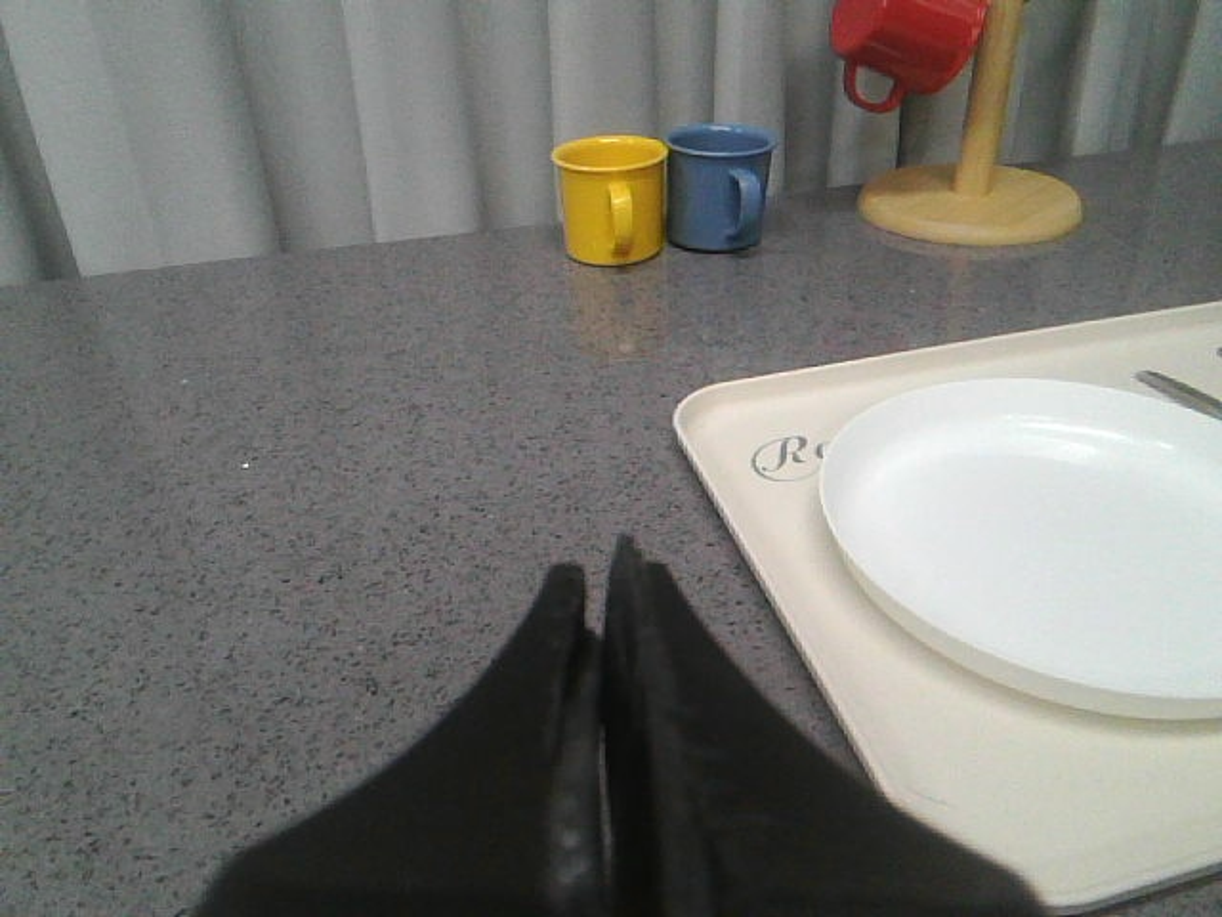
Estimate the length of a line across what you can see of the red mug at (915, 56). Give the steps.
Physical size ≈ 7.7 cm
Edges: (841, 56), (970, 56)
Size in the image = 970 - 841 = 129 px
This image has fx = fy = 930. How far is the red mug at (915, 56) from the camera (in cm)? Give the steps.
Depth = focal length × physical size / size in the image = 930 × 7.7 / 129 = 55.5 cm
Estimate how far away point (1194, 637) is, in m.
0.308
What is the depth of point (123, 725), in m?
0.300
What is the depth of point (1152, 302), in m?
0.533
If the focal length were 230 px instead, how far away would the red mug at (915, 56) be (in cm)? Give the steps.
Depth = focal length × physical size / size in the image = 230 × 7.7 / 129 = 13.7 cm
